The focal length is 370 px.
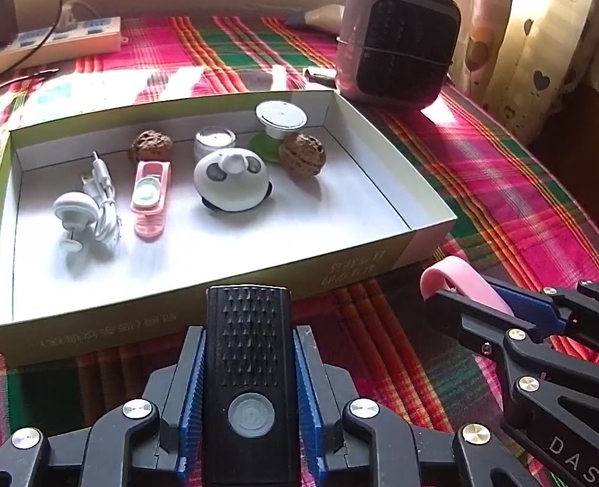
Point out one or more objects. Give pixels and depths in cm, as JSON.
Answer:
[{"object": "open shallow box", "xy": [376, 254], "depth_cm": 18.2}, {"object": "small heater", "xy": [400, 37], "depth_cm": 29.0}, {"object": "pink holder", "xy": [150, 197], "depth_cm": 17.7}, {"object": "panda-shaped case", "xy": [230, 182], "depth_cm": 20.6}, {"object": "power strip", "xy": [59, 46], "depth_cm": 30.0}]

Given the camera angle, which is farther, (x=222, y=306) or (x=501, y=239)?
(x=501, y=239)

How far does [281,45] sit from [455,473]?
1.566 ft

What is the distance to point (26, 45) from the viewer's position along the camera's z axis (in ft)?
0.931

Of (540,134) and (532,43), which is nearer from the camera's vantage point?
(532,43)

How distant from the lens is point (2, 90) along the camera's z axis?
0.855 feet

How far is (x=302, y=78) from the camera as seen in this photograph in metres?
0.365

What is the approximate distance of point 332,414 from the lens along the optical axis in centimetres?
7.9

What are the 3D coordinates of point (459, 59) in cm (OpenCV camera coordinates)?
(25.9, -28.2, 49.5)

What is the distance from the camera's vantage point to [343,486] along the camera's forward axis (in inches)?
2.65

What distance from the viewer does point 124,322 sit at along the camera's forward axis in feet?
0.431

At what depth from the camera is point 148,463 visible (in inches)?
2.44

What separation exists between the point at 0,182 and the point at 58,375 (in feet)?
0.356

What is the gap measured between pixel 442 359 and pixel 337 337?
0.061m

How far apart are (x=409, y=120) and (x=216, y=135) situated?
21.4 centimetres

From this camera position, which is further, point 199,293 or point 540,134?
point 540,134

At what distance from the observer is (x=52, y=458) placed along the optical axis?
0.189 ft

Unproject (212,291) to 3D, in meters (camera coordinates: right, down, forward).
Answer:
(-0.027, 0.015, 0.114)
